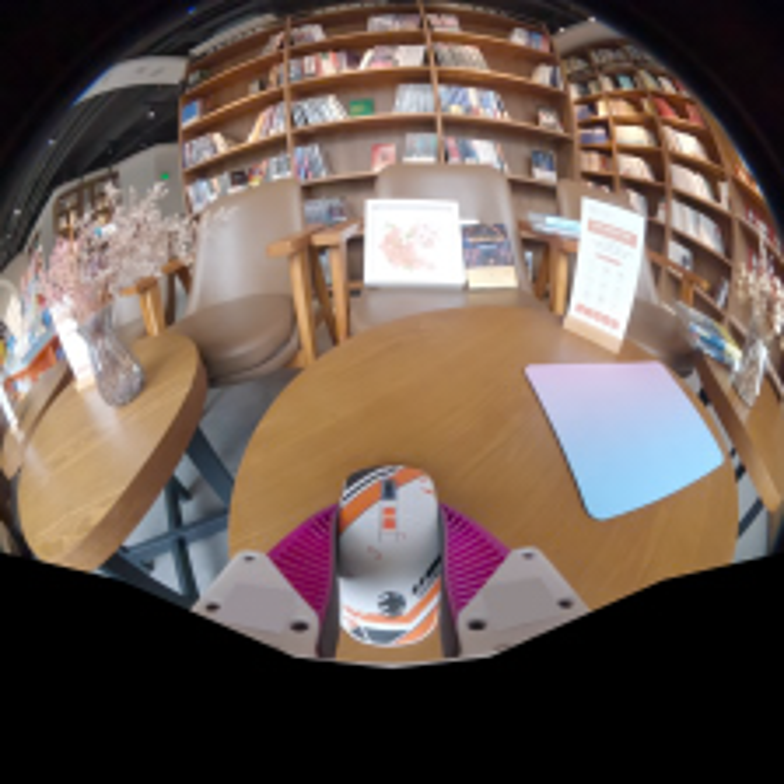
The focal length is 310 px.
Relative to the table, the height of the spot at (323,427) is 0 cm.
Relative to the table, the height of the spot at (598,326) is 2 cm.
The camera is 21 cm above the table.
